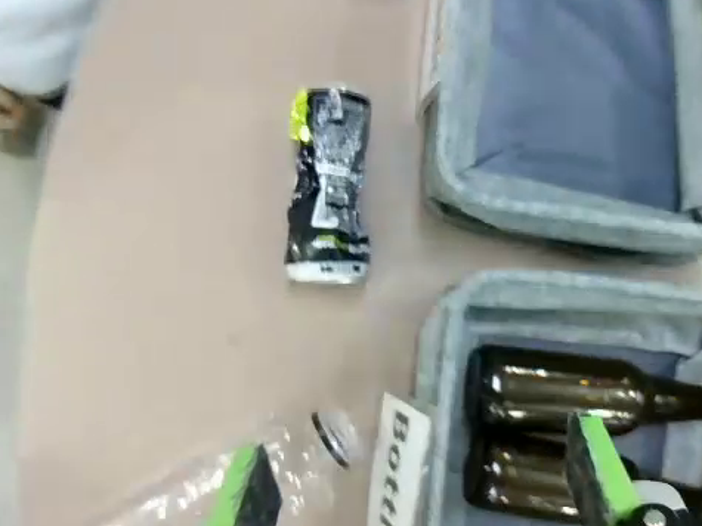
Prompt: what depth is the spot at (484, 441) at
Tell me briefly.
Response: Roughly 31.8cm.

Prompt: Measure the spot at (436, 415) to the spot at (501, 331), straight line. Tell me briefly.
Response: approx 10.1cm

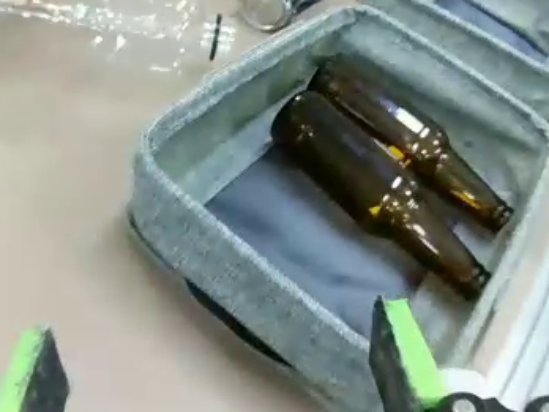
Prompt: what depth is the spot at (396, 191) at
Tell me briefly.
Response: Roughly 40.1cm.

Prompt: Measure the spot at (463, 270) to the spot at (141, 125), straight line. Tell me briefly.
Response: approx 26.4cm

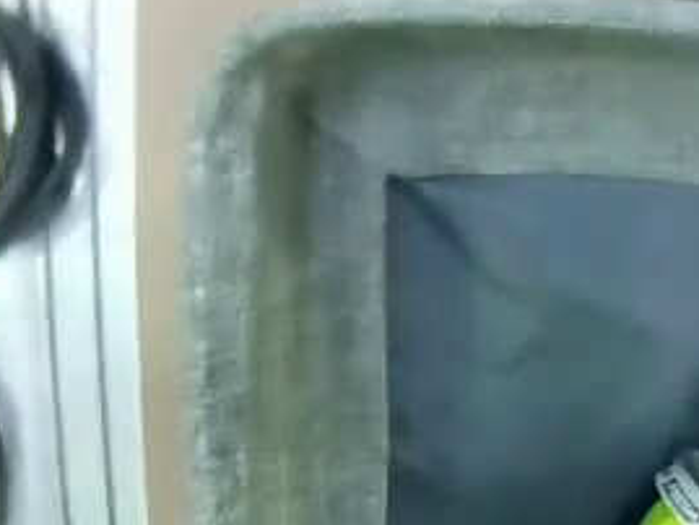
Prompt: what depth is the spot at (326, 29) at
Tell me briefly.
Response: Roughly 21.8cm.

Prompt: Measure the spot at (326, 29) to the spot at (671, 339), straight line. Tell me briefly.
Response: approx 13.9cm

